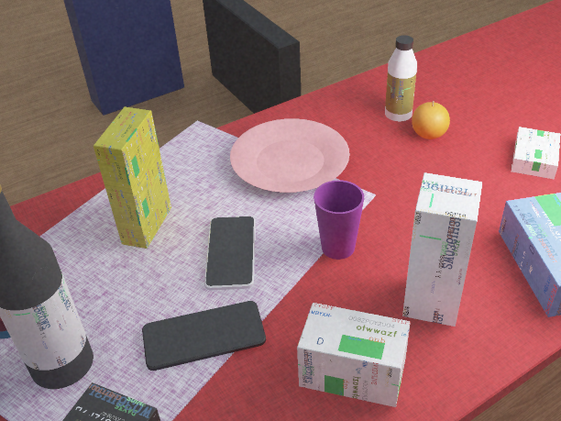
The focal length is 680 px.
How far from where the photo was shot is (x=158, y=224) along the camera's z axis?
104.3cm

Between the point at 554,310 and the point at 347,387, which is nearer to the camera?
the point at 347,387

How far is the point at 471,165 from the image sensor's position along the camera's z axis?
113.1 centimetres

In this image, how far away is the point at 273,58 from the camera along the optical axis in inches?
86.80

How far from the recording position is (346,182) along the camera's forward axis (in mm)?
957

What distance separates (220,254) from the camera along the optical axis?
0.99 metres

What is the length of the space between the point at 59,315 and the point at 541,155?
77.4cm

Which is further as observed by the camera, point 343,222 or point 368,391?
point 343,222

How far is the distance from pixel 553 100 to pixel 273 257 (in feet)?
2.15

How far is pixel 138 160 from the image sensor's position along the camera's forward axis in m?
0.95

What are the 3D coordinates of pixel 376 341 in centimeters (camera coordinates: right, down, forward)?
(11.0, 15.1, 77.9)

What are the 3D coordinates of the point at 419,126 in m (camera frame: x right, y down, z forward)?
(0.239, -0.145, 1.160)

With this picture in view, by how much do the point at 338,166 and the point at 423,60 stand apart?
0.41m

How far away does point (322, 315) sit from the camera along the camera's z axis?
812 mm

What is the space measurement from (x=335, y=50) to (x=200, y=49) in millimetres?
568

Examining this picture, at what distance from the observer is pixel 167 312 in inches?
36.57
